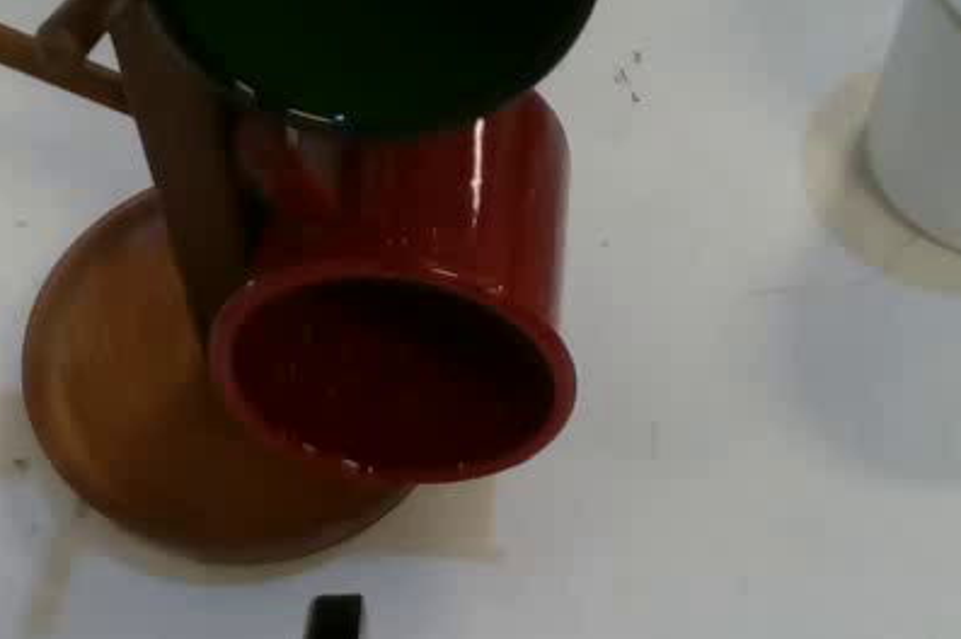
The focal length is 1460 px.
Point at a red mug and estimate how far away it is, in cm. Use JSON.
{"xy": [388, 347], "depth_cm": 44.3}
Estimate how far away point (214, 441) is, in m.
0.46
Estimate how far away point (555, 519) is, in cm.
46.3
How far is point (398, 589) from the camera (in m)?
0.45
